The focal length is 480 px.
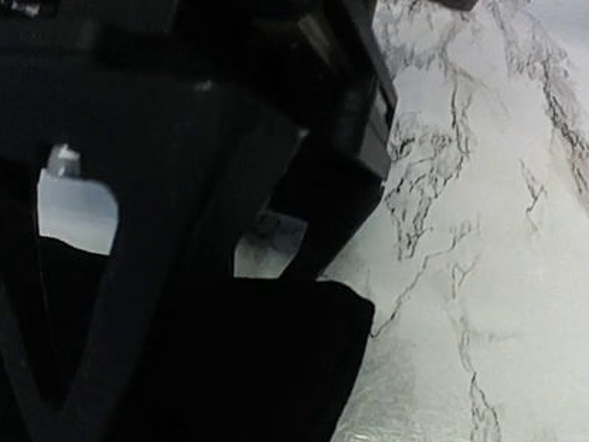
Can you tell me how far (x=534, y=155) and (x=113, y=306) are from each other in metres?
0.19

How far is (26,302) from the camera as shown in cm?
7.7

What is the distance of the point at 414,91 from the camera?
0.698ft

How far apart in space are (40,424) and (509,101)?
223 mm

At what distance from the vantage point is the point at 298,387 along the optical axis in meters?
0.15

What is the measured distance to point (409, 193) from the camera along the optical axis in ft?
0.62

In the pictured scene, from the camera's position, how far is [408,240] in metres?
0.18

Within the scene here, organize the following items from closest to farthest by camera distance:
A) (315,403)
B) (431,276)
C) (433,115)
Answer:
1. (315,403)
2. (431,276)
3. (433,115)

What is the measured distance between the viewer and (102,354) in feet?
0.21

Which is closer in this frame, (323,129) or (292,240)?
(323,129)

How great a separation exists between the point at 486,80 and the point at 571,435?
0.535ft

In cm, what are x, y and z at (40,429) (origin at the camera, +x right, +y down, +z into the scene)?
(-4.8, 4.0, 7.6)

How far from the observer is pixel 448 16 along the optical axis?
235 millimetres

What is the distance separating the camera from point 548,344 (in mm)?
160

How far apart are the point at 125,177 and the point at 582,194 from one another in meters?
0.20

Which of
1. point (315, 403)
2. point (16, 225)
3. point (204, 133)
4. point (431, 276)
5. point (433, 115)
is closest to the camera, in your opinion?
point (204, 133)

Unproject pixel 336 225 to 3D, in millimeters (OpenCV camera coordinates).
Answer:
(13, 2, 154)

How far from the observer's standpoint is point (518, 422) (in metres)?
0.15

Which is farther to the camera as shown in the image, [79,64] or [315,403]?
[315,403]

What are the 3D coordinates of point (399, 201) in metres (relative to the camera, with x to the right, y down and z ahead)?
(0.042, -0.008, 0.189)

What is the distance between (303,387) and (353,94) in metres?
0.10

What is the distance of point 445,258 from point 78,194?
15.9cm

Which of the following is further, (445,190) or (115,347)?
(445,190)
